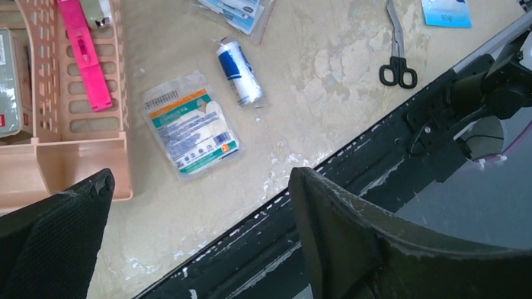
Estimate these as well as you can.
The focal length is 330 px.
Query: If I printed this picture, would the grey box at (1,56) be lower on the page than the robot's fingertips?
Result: Nope
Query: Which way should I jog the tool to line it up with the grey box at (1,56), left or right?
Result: Left
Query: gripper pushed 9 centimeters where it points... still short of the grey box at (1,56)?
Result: Yep
